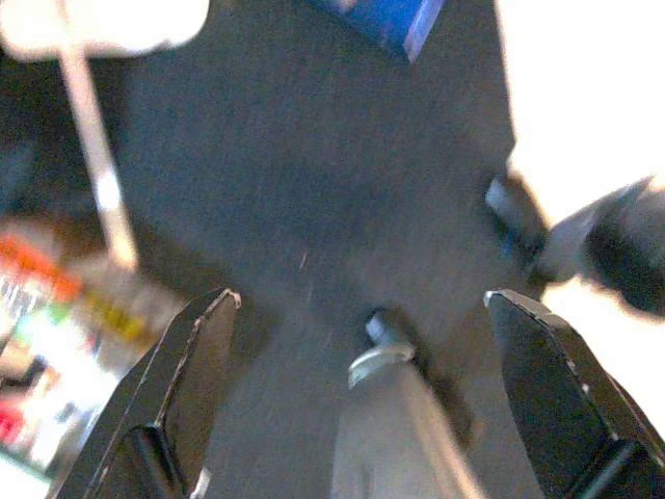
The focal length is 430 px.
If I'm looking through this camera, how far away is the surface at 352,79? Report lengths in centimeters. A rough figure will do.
about 64cm

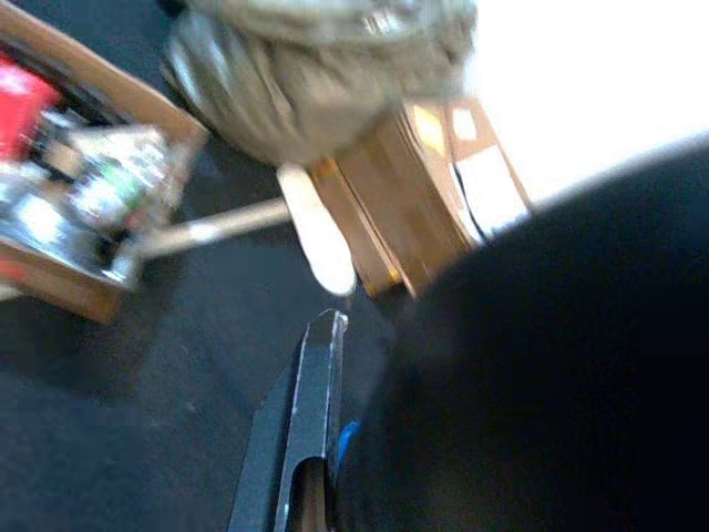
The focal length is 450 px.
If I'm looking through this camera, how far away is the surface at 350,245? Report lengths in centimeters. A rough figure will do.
about 107cm

